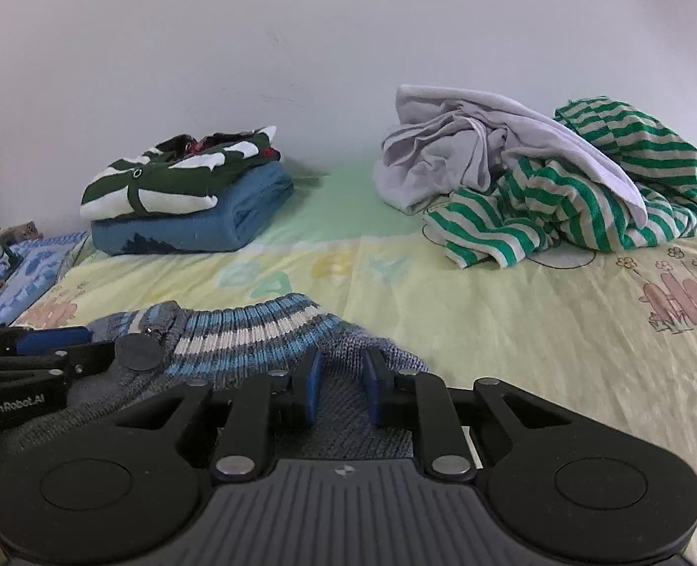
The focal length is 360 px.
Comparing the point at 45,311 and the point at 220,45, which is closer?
the point at 45,311

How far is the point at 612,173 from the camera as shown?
227mm

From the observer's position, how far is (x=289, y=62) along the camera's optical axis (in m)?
0.445

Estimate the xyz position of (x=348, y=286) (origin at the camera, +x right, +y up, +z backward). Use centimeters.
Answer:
(0.0, -0.2, -27.4)

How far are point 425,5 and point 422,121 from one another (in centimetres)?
17.9

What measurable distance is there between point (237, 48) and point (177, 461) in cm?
55.7

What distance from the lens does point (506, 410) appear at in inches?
2.89

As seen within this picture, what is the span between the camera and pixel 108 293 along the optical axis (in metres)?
0.327

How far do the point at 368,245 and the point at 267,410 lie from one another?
0.841 feet

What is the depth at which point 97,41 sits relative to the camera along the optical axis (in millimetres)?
453

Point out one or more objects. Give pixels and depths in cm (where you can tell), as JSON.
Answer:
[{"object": "bed", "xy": [569, 368], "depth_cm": 16.5}, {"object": "grey cardigan", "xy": [348, 422]}]

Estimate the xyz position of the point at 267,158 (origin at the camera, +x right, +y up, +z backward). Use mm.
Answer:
(-97, 149, -416)

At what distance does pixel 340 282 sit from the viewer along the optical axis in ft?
0.919

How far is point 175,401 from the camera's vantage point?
7.8 cm

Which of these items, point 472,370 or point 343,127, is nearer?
point 472,370

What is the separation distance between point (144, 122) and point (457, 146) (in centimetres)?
53.6

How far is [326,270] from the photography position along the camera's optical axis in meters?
0.300

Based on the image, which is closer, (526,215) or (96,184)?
(526,215)
